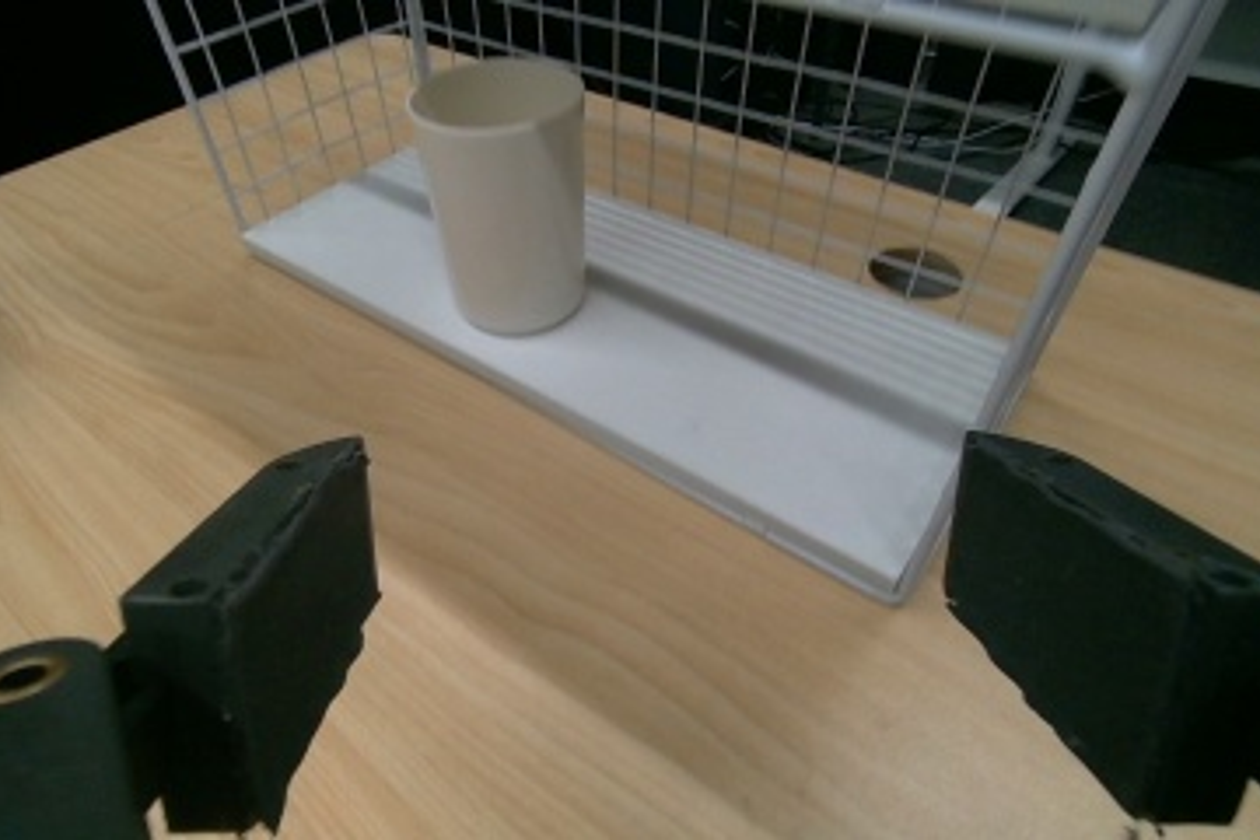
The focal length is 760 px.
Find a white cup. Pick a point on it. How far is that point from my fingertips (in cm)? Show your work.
Where the fingertips would meet: pixel (653, 463), depth: about 11.2 cm
White cup: pixel (495, 110), depth: about 34.0 cm
Ahead = object depth - fingertip depth = 34.0 - 11.2 = 22.8 cm
Right of the fingertips: about -5.3 cm
Down from the fingertips: about -14.5 cm
Straight-line distance = sqrt(ahead^2 + right^2 + down^2) = sqrt(22.8^2 + (-5.3)^2 + (-14.5)^2) = 27.5 cm
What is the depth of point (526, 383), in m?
0.337
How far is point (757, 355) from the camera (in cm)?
34.3
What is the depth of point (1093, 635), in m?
0.071
